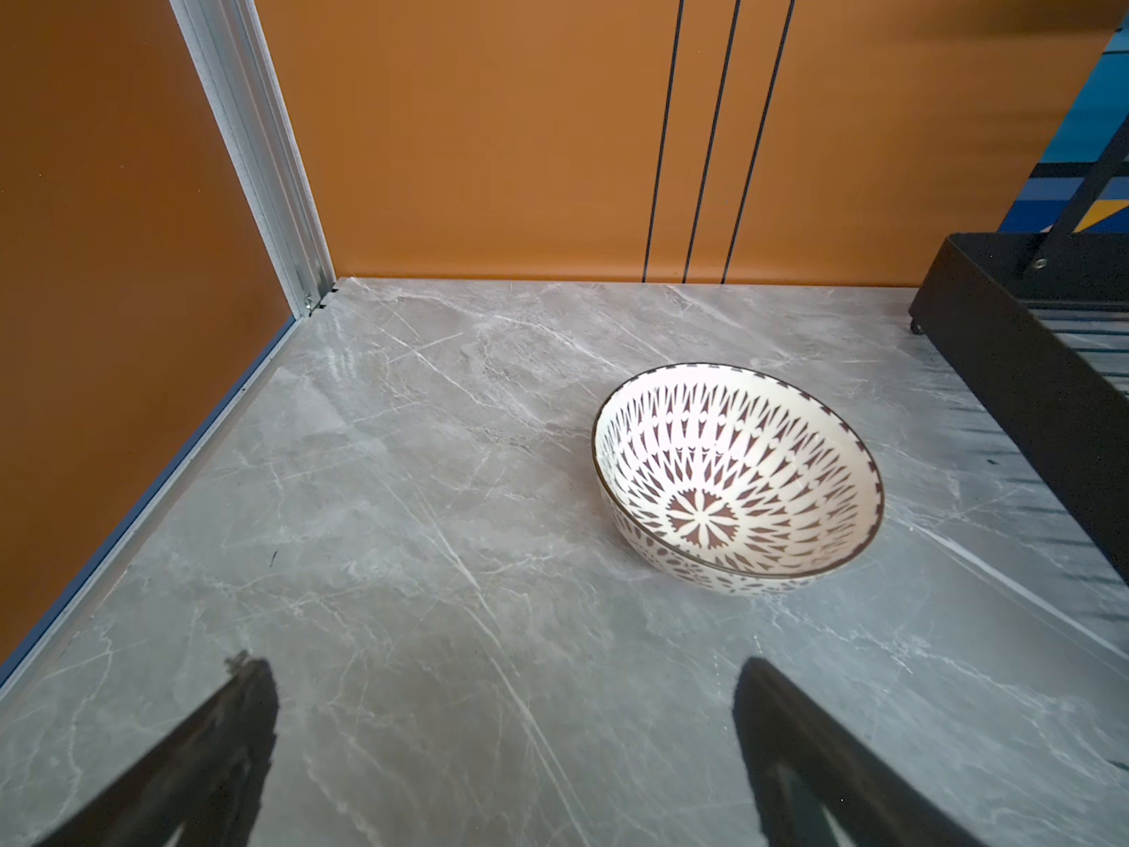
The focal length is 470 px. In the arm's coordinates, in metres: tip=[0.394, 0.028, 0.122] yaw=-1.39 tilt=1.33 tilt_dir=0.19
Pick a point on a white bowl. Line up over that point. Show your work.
White bowl: at (739, 474)
Spot straight below the gripper: (519, 826)
Offset right in the image ≈ 0.118 m
Offset up in the image ≈ 0.127 m
Image right, in the arm's axes = (cos(yaw), sin(yaw)) = (cos(-1.39), sin(-1.39)) = (0.180, -0.984)
Image up, in the arm's axes = (-sin(yaw), cos(yaw)) = (0.984, 0.180)
Move = offset right × image right + offset up × image up = 0.118 × (0.180, -0.984) + 0.127 × (0.984, 0.180) = (0.146, -0.093) m
New position = tip + move = (0.394, 0.028) + (0.146, -0.093) = (0.540, -0.065) m
Length of the move = √(0.146² + (-0.093)²) = 0.173 m
Lined up before the move (within 0.02 m)? 0.173 ≥ 0.02, so no
